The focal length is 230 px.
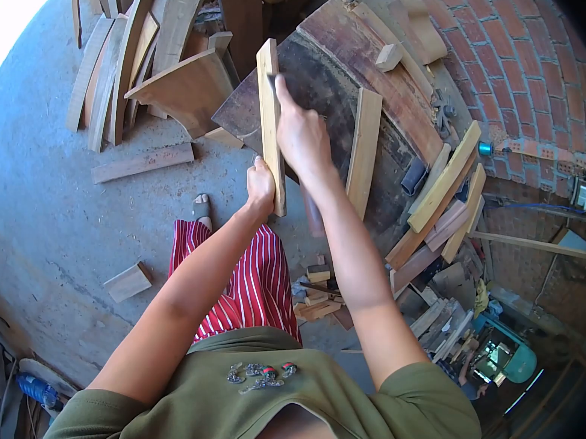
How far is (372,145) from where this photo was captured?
480 mm

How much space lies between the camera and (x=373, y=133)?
46.8 centimetres

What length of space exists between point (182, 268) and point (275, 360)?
0.159 metres

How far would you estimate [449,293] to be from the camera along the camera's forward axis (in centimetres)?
171.5

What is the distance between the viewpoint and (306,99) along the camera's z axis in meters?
0.423

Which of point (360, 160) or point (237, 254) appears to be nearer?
point (237, 254)

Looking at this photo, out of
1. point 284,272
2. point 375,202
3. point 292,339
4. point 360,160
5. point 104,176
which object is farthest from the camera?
point 104,176

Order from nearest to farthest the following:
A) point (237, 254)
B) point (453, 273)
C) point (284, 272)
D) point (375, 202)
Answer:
point (237, 254) → point (375, 202) → point (284, 272) → point (453, 273)

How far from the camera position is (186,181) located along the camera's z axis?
1.035 m

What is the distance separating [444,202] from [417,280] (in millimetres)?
285

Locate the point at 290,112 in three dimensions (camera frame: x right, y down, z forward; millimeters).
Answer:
(-1, -147, 292)

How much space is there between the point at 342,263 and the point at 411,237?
0.398 metres

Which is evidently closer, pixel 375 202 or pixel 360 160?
pixel 360 160

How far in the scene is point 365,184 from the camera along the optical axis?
507mm

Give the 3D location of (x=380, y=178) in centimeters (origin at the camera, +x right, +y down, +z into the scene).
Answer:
(22.0, -10.2, 54.3)

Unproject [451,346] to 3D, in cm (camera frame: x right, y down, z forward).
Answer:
(140.4, 108.0, 142.6)

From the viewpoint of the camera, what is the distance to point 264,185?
0.390 metres

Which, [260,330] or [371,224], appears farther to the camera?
[371,224]

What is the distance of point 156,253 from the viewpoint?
1.063 m

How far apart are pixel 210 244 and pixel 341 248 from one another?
17.8 centimetres

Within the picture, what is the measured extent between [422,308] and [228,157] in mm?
2097

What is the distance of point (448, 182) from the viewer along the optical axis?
55.1cm

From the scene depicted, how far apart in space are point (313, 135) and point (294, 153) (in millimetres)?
36
